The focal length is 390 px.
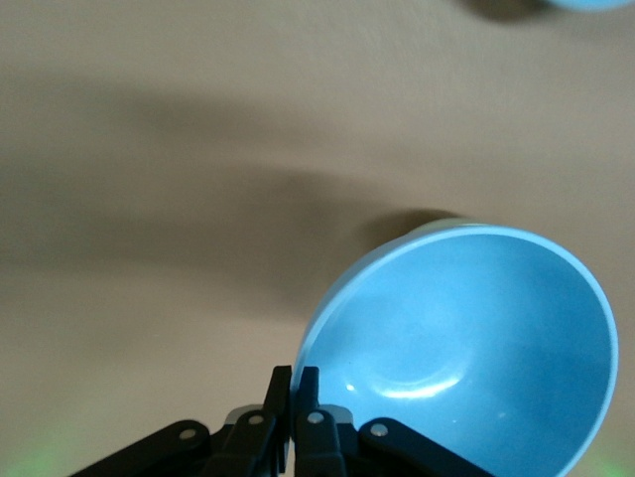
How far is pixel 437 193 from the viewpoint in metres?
0.31

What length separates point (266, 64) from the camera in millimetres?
261

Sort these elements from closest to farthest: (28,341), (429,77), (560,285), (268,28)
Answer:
(560,285), (268,28), (429,77), (28,341)

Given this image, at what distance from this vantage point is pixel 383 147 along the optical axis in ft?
0.96

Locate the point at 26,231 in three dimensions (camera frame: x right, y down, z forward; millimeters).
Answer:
(-232, -9, 301)

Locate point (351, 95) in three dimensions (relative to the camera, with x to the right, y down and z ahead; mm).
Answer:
(22, -105, 275)

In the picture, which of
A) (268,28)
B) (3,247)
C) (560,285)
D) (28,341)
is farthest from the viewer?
(28,341)

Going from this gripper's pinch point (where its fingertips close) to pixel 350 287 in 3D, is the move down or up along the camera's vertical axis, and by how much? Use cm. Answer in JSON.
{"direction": "up", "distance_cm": 4.6}

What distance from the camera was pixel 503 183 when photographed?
0.31 metres

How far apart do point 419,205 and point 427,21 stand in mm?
133

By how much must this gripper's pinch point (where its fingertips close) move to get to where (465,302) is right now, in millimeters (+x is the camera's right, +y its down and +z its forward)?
(78, -34, 15)

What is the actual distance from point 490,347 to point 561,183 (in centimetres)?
20.5

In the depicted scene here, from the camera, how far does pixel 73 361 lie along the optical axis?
0.36 m

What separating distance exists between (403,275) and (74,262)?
28.0 cm

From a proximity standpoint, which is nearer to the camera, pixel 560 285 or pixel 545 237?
pixel 560 285

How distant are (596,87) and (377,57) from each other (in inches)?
6.63

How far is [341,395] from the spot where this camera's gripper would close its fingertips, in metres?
0.03

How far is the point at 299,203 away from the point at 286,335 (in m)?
0.13

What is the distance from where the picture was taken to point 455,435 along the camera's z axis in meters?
0.18

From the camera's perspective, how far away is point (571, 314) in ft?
0.52

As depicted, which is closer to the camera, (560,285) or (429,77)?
(560,285)

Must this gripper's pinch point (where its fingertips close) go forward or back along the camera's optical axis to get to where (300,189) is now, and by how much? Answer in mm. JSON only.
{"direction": "forward", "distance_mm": 139}

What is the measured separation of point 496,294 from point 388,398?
0.07 meters

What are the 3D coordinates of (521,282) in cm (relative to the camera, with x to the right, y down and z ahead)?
(8.7, 1.7, 16.6)

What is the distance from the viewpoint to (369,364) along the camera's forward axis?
18.4 centimetres

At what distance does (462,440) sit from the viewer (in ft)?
0.58

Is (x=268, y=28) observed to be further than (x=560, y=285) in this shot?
Yes
